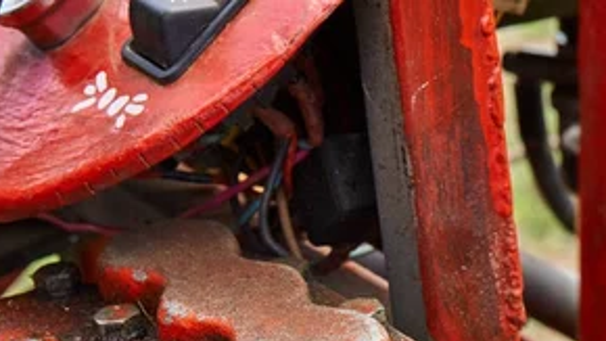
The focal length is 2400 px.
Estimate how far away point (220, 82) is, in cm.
117.0
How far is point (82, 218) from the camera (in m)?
1.509
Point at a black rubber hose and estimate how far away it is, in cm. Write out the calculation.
Location: (542, 153)
Endpoints: (519, 78), (569, 231)
Span in pixels = sqrt((569 - 519)^2 + (231 - 78)^2) = 161 px
Physical span: about 12.0 cm
Depth = focal length * physical span / span in pixels = 2400 * 12.0 / 161 = 178.9 cm
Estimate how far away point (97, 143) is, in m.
1.195
